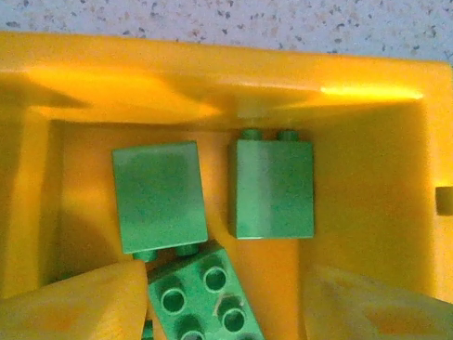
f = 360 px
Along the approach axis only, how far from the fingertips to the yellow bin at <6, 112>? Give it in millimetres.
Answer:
I'd say 15 millimetres.
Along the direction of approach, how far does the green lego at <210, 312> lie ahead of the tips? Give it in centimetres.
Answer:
The green lego at <210, 312>: 2.0 centimetres.
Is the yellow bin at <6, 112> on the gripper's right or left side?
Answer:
It's left for the yellow bin at <6, 112>.
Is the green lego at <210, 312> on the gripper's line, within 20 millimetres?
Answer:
No.
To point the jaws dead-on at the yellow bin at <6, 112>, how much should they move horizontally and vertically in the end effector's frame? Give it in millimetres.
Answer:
It's 54 millimetres to the left and 40 millimetres up.
